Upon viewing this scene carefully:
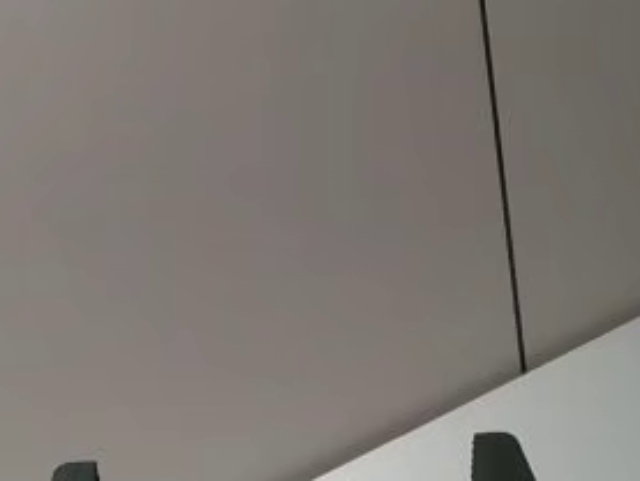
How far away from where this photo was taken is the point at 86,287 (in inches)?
18.80

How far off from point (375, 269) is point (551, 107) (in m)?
0.158

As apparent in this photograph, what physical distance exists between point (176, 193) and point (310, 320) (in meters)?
0.123

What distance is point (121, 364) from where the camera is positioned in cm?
50.2

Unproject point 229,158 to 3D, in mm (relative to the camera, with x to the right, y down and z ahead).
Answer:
(-50, -45, 495)

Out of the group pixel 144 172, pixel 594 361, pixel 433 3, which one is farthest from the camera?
pixel 594 361

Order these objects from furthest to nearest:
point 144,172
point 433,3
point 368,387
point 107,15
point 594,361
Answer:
point 594,361
point 368,387
point 433,3
point 144,172
point 107,15

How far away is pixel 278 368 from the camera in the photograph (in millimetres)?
555

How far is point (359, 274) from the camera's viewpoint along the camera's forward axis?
0.562m

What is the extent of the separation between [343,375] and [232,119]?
0.186 meters

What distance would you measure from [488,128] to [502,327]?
143mm

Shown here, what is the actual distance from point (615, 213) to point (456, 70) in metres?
0.183

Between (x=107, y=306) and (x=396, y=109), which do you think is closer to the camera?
(x=107, y=306)

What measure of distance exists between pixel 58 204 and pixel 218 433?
176 millimetres

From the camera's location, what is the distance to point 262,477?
0.575 metres

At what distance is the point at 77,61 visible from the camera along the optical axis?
437 millimetres

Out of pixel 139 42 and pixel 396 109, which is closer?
pixel 139 42

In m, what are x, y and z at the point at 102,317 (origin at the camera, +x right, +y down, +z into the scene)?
(-0.117, 0.041, 0.488)

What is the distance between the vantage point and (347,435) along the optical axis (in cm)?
59.8

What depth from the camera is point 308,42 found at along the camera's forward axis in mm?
495

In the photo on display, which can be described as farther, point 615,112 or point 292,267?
point 615,112

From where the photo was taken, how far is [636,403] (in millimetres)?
602

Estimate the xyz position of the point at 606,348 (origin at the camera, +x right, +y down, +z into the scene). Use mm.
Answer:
(200, 74, 660)
